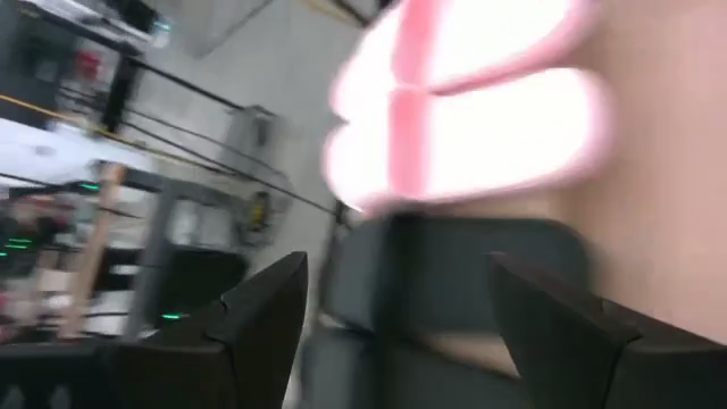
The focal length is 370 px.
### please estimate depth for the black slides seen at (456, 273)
24.2cm.

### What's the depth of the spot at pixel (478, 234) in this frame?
23.7cm.

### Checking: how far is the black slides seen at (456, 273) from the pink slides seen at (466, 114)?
11.4cm.

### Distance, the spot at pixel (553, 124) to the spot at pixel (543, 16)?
7.8cm.

